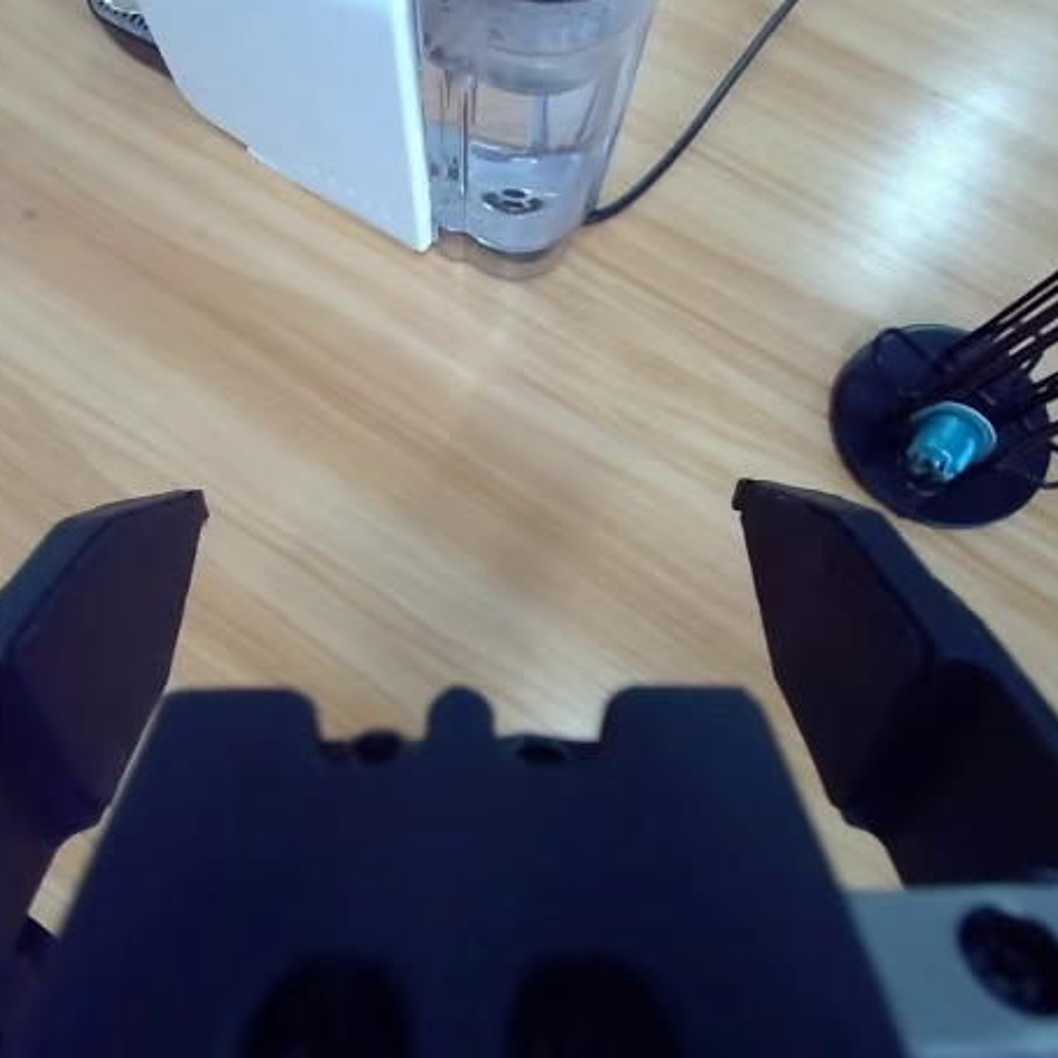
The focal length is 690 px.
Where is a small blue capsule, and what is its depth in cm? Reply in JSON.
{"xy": [944, 439], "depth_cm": 31.6}
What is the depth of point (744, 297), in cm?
38.0
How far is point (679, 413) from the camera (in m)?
0.366
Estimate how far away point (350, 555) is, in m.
0.349
